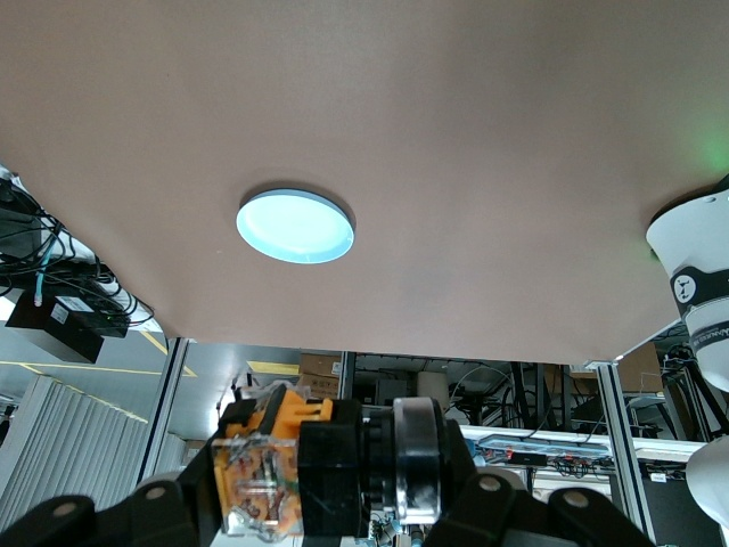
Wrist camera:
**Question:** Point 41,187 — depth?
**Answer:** Around 65.7 centimeters.

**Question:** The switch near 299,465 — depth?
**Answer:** Around 12.0 centimeters.

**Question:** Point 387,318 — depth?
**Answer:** Around 99.8 centimeters.

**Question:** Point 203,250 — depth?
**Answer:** Around 78.8 centimeters.

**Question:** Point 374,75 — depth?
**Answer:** Around 46.2 centimeters.

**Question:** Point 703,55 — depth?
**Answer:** Around 42.2 centimeters.

